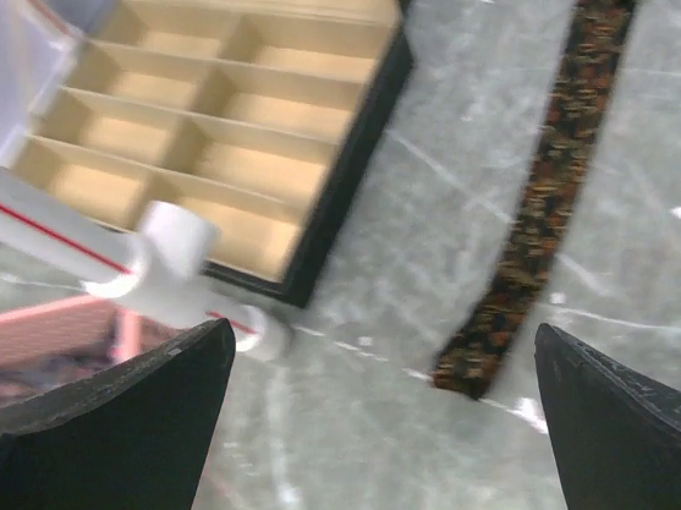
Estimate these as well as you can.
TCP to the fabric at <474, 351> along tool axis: 3.4in.
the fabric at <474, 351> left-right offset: Right 1.9in.
